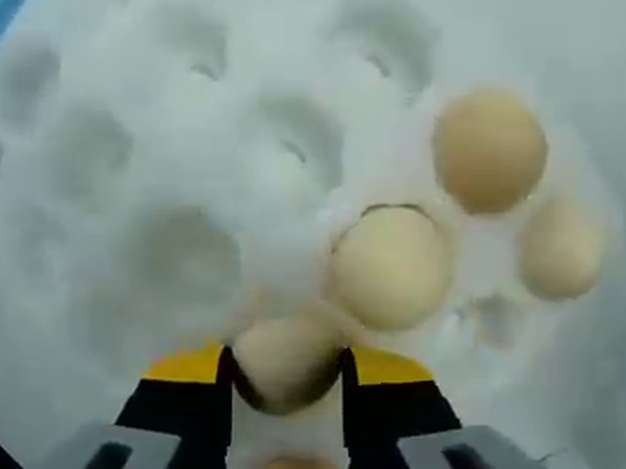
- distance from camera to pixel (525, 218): 11.1 centimetres
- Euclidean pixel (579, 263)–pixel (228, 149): 14.1 centimetres
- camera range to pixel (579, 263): 10.8 centimetres
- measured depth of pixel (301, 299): 11.5 centimetres
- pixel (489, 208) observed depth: 11.0 centimetres
